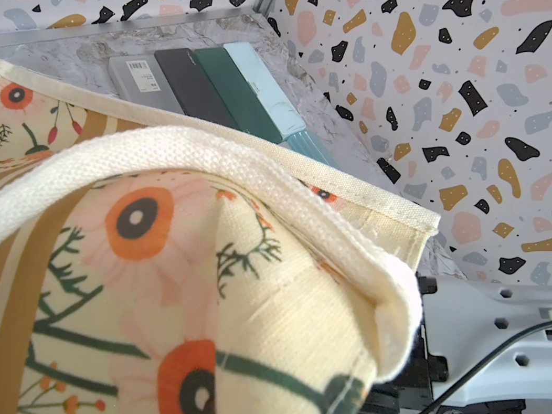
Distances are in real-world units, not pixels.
Input: Please give distance of pixel column 548, row 69 from pixel column 245, row 4.
Output: 565mm
Input: Tell me the distance between pixel column 209, row 84 and pixel column 499, row 162.
Output: 525mm
Input: Looking at this photo, what's the depth of pixel column 499, row 162?
Output: 679mm
Input: is pixel column 245, row 4 further away than 400mm from cam
Write 1 for yes and 0 for no.
Output: 1
Input: Seen from the camera, which is farther off, pixel column 464, row 234 or pixel column 478, row 322?
Output: pixel column 464, row 234
